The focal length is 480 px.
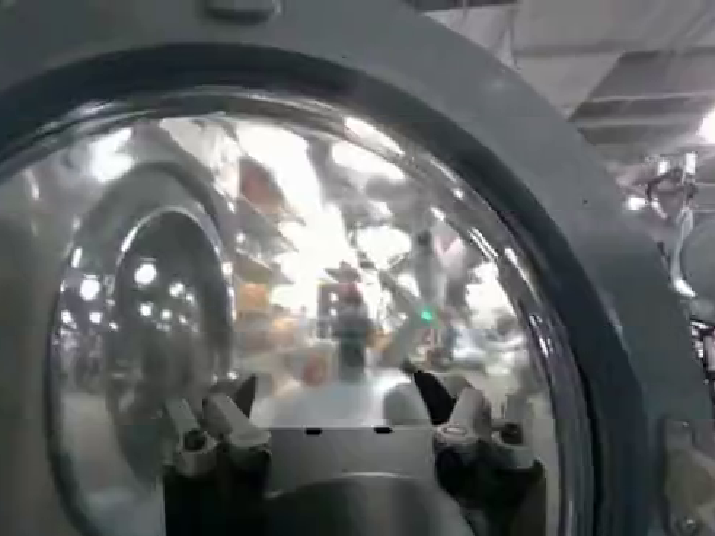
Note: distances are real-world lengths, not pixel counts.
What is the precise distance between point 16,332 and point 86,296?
0.303 ft

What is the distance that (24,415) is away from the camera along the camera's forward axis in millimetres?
425

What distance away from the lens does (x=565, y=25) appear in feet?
17.086

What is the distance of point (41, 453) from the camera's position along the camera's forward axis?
43.5cm

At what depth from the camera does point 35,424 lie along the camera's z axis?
0.433 m

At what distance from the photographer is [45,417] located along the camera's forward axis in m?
0.444

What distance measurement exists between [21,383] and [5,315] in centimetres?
6.7

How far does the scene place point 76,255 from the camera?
495 mm

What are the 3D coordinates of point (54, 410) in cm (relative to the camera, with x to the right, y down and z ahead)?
(-30.3, 14.2, 45.4)

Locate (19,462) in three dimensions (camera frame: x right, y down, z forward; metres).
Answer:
(-0.314, 0.181, 0.418)

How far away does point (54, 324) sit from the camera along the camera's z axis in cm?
46.1

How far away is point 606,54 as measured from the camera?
5470mm

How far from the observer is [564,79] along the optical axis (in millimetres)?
5949

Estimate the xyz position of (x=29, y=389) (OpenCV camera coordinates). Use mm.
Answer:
(-313, 116, 432)
